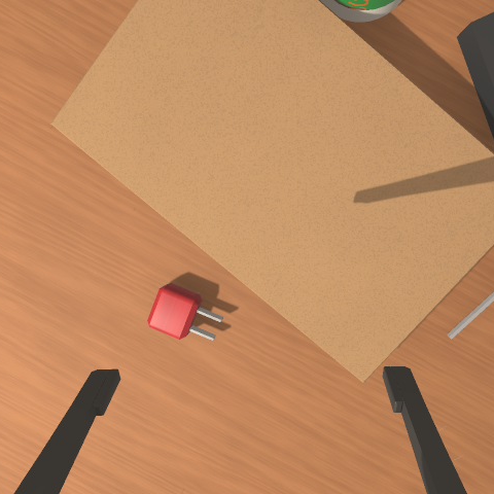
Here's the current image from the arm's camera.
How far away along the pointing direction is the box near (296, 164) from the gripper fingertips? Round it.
11 centimetres or so.
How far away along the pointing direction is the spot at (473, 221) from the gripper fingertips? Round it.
10 centimetres or so.
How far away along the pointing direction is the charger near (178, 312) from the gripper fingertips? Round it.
10 centimetres or so.
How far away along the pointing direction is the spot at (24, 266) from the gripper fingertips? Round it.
13 centimetres or so.
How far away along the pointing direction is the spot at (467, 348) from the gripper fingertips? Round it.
10 centimetres or so.
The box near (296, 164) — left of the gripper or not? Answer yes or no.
no
